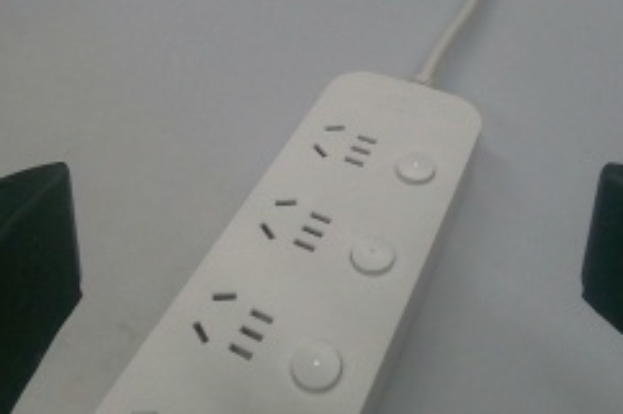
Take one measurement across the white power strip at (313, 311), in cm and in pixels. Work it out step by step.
Real span ≈ 6.8 cm
Opposite edges: (217, 244), (389, 365)
Span in pixels = sqrt((389 - 217)^2 + (365 - 244)^2) = 210 px
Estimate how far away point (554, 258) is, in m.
0.216
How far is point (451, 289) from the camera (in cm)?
21.0
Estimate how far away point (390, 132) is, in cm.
22.3
